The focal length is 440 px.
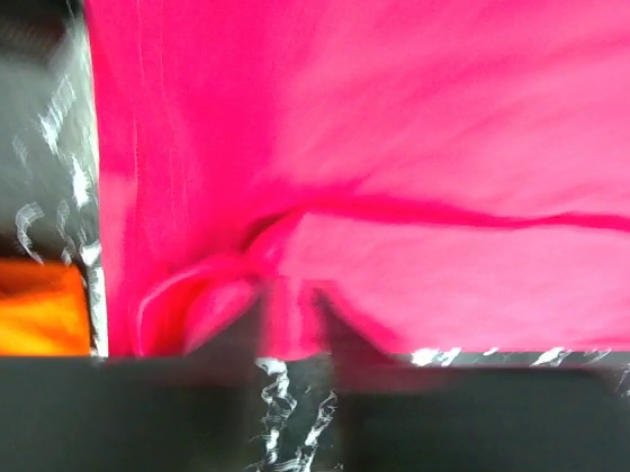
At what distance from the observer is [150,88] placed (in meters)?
0.153

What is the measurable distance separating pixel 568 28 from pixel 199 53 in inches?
5.57

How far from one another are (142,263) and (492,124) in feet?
0.551

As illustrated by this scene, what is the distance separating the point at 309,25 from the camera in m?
0.150

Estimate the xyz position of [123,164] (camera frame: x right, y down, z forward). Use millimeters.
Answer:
(-76, -28, 170)

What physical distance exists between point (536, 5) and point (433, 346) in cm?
20.2

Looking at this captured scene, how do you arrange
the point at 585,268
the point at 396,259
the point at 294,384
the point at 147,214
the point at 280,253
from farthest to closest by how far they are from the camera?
the point at 294,384 → the point at 585,268 → the point at 396,259 → the point at 280,253 → the point at 147,214

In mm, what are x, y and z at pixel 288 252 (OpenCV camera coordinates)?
(-13, 8, 209)

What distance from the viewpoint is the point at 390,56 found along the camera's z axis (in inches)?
6.37

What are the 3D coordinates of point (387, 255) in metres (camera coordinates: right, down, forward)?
(0.037, 0.010, 0.228)

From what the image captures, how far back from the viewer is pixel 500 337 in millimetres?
295

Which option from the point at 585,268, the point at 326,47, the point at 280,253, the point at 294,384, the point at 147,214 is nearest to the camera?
the point at 326,47

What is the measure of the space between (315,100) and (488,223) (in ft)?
0.379

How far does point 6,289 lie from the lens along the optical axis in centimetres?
18.7

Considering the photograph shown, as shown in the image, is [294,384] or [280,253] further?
[294,384]

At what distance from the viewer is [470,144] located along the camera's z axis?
19.5 cm

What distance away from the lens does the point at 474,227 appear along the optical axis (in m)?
0.226

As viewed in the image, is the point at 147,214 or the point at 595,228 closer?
the point at 147,214

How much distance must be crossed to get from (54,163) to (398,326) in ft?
0.654

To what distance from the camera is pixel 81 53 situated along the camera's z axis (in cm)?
14.2

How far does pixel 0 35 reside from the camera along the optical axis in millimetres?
126

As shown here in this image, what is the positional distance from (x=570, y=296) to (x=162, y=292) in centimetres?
24.4
